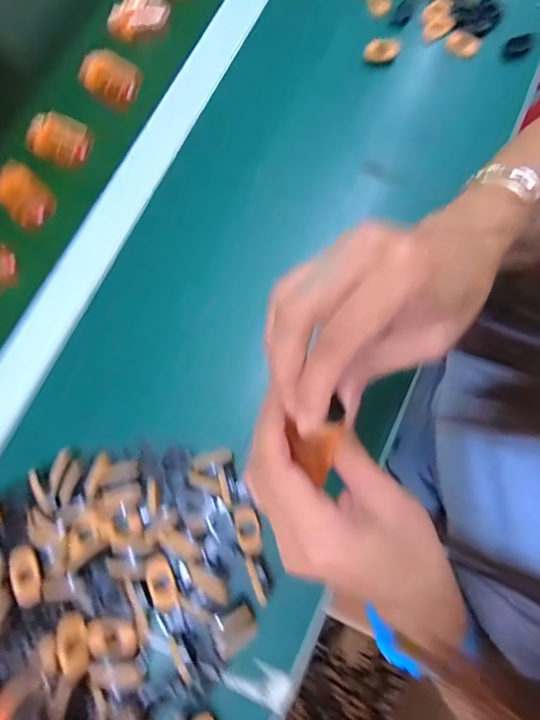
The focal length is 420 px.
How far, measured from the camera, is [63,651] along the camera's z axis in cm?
30.4

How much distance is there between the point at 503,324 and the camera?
214 mm

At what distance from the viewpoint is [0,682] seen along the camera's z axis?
295 millimetres

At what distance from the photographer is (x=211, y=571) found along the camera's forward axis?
327 millimetres

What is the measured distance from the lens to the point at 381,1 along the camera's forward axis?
1.494 ft

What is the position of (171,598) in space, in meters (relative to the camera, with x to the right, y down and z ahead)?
(-0.075, 0.180, 0.321)

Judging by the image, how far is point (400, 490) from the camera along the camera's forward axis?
8.23 inches

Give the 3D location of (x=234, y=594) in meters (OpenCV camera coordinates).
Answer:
(-0.027, 0.181, 0.327)

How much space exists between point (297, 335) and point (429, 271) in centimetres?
5.9

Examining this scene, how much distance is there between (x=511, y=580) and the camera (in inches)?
7.85

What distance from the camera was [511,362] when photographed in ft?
0.676

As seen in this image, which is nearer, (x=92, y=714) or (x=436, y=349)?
(x=436, y=349)

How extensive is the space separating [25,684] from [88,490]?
0.131 m

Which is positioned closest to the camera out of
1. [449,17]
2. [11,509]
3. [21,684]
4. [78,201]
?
[21,684]

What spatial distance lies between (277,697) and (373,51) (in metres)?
0.600

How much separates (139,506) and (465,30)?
0.569 m

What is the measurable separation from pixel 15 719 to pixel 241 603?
0.539ft

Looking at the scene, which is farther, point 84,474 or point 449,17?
point 449,17

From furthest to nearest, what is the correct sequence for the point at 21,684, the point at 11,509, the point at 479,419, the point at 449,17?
the point at 449,17, the point at 11,509, the point at 21,684, the point at 479,419

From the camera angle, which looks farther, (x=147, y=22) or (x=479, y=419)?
(x=147, y=22)

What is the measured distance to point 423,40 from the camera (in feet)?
1.489

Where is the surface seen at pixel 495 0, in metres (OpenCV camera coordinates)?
(0.246, -0.393, 0.460)

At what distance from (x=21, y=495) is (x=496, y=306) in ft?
1.239
